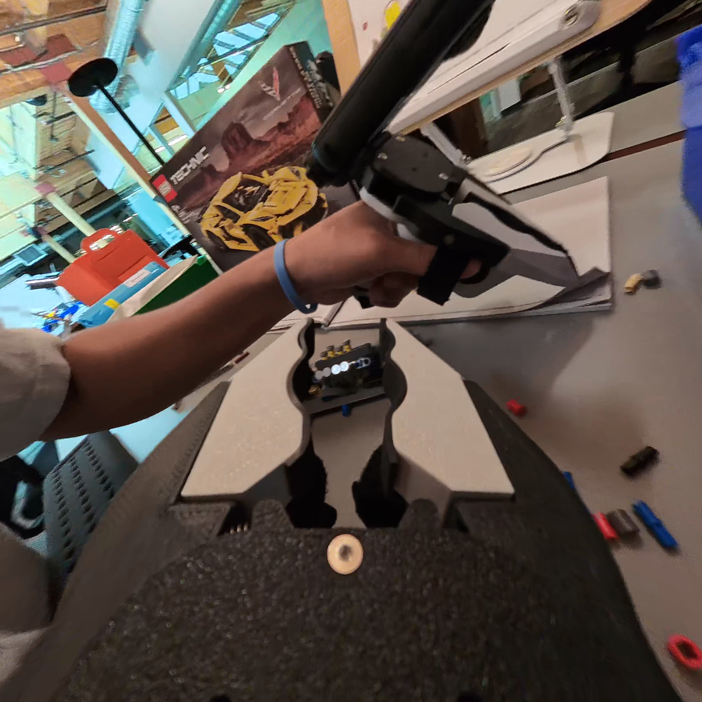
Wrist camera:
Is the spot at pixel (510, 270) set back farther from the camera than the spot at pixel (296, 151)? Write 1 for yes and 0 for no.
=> 0
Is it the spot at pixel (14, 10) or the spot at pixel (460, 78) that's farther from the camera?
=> spot at pixel (14, 10)
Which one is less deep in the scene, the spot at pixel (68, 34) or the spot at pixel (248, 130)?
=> spot at pixel (248, 130)
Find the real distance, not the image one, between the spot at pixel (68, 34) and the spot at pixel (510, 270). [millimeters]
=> 6257
